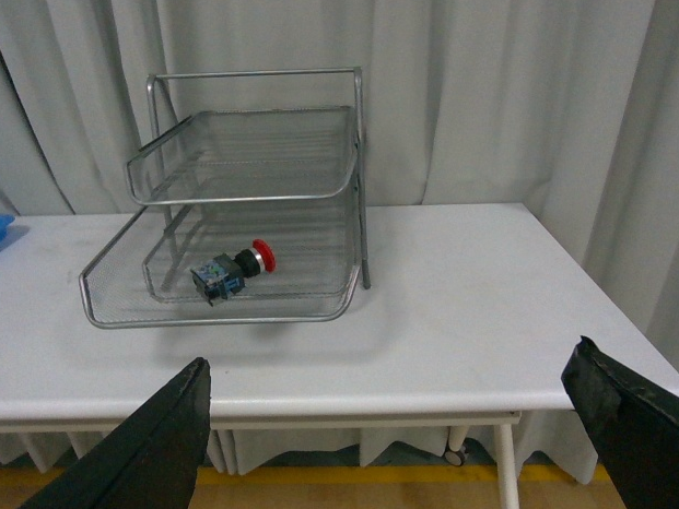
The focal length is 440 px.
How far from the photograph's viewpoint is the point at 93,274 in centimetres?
41.4

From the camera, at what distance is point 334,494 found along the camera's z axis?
0.951 metres

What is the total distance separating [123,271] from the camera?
0.455m

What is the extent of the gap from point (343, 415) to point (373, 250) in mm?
298

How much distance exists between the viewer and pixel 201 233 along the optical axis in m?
0.689

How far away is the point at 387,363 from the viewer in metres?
0.462

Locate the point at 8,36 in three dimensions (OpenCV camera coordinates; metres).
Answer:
(-0.494, -0.325, 0.646)

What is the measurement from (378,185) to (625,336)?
1.453 feet

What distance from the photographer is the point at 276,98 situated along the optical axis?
2.263 feet

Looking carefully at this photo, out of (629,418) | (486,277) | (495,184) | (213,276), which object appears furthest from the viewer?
(495,184)

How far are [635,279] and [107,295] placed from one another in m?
0.829

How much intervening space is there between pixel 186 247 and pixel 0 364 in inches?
10.33

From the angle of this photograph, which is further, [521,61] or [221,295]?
[521,61]

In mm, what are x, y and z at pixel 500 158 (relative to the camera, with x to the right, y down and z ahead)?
(274, -163, 745)

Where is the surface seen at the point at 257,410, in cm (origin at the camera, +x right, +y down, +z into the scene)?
(-8.0, 15.3, 42.2)

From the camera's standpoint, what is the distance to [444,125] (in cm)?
71.1

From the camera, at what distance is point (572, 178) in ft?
2.324

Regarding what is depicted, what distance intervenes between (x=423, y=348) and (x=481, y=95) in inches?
16.95

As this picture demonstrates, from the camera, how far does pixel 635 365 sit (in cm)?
44.9

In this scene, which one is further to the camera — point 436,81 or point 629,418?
point 436,81

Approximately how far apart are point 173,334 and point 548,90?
2.186 feet

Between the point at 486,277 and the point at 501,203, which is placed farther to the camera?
the point at 501,203

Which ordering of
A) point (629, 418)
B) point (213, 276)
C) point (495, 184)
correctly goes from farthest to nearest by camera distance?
point (495, 184), point (213, 276), point (629, 418)
